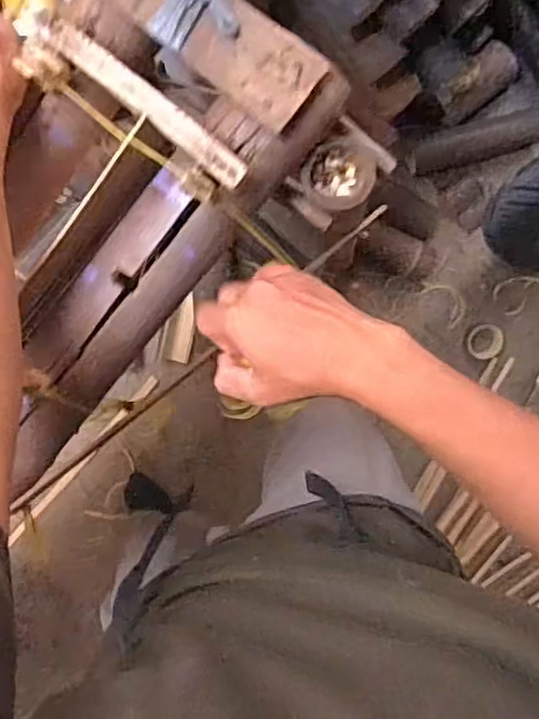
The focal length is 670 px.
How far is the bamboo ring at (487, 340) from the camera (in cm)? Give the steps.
Edges: (464, 342), (504, 342)
Real size ≈ 8.1 cm
Size in pixels = 504 - 464 = 40 px
Distance = focal length · real size / size in pixels = 670 · 8.1 / 40 = 135.7 cm
